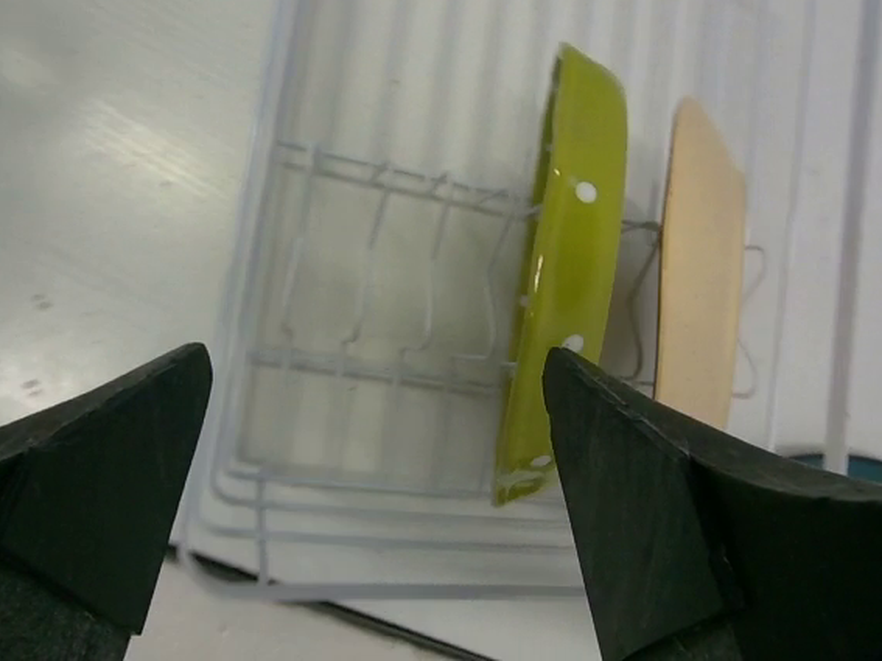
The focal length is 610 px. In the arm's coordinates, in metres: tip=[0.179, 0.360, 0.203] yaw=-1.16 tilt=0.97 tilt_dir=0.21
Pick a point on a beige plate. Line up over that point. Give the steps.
Beige plate: pixel (703, 272)
Where the gripper would land: (291, 342)
Error right in the image: about 0.144 m
Error up in the image: about 0.030 m
Image right, in the arm's axes = (cos(yaw), sin(yaw)) = (cos(-1.16), sin(-1.16)) = (0.399, -0.917)
Image up, in the arm's axes = (-sin(yaw), cos(yaw)) = (0.917, 0.399)
Move = error right * image right + error up * image up = 0.144 * (0.399, -0.917) + 0.030 * (0.917, 0.399) = (0.085, -0.120) m
Target = tip + move = (0.179, 0.360) + (0.085, -0.120) = (0.264, 0.240) m
Distance to move = sqrt(0.085^2 + (-0.120)^2) = 0.147 m
Lined up to begin with (within 0.02 m)? 0.147 >= 0.02, so no
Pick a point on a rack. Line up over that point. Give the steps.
Rack: pixel (353, 179)
Where the gripper would land: (291, 342)
Error right in the image: about 0.033 m
Error up in the image: about 0.091 m
Image right, in the arm's axes = (cos(yaw), sin(yaw)) = (cos(-1.16), sin(-1.16)) = (0.399, -0.917)
Image up, in the arm's axes = (-sin(yaw), cos(yaw)) = (0.917, 0.399)
Move = error right * image right + error up * image up = 0.033 * (0.399, -0.917) + 0.091 * (0.917, 0.399) = (0.097, 0.006) m
Target = tip + move = (0.179, 0.360) + (0.097, 0.006) = (0.276, 0.366) m
Distance to move = sqrt(0.097^2 + 0.006^2) = 0.097 m
Lined up to begin with (within 0.02 m)? 0.097 >= 0.02, so no
